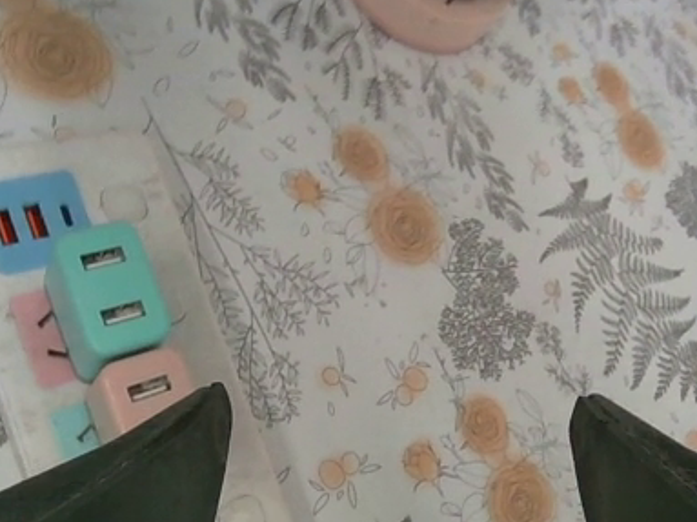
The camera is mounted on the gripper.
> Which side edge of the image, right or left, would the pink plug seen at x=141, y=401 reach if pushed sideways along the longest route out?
right
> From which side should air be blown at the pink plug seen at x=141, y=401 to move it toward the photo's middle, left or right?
left
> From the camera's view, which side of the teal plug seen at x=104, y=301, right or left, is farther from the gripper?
left
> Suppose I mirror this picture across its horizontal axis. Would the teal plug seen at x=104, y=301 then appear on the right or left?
left
